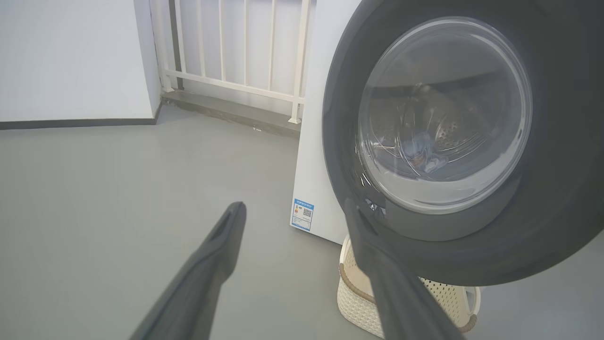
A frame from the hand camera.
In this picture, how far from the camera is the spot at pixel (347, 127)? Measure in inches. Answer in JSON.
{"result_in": 22.7}
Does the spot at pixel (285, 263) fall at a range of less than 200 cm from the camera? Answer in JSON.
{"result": true}
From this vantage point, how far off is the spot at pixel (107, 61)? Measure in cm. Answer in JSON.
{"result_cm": 110.7}
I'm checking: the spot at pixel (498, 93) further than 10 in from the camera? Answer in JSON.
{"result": true}
